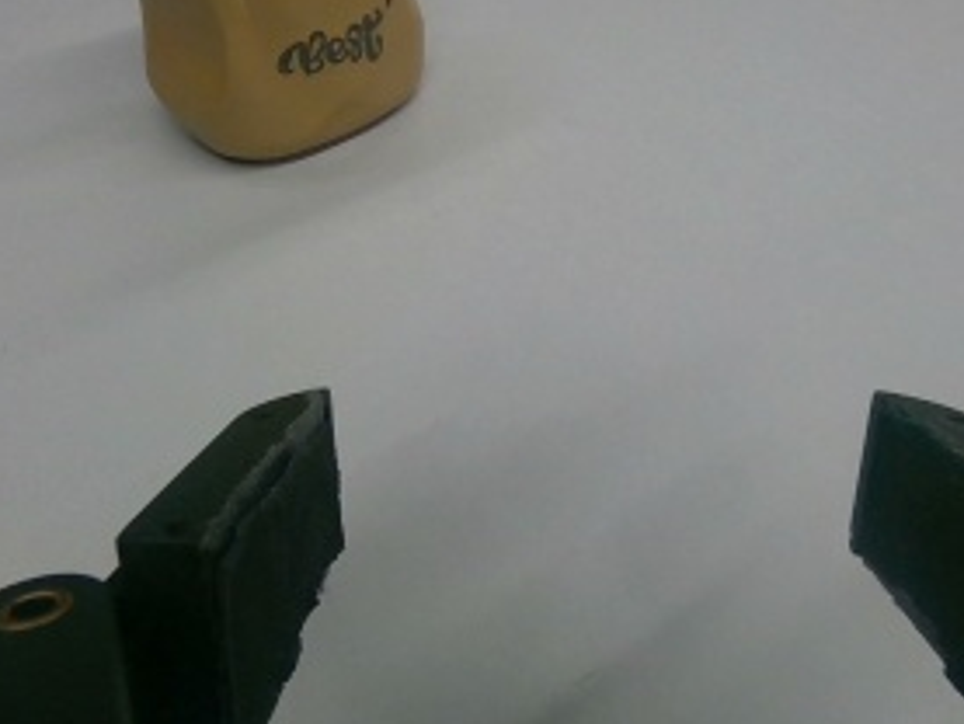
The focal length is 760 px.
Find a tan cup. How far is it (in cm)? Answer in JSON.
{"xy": [283, 50], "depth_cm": 20.6}
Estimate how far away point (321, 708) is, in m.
0.145
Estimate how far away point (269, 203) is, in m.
0.226
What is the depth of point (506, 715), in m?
0.145
